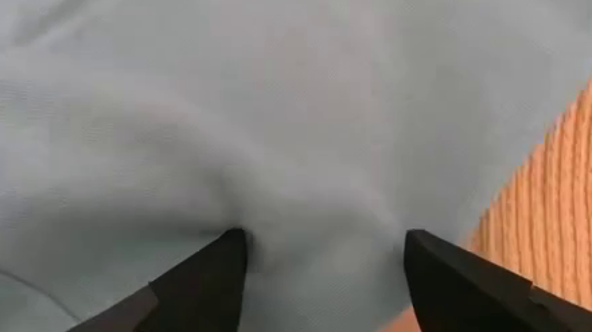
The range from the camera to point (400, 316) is 0.111 meters.
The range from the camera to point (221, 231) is 0.110 meters.
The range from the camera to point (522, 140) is 0.126 meters.
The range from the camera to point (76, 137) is 0.105 meters.
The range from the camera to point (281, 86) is 0.117 meters.
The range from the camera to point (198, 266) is 0.080 meters.
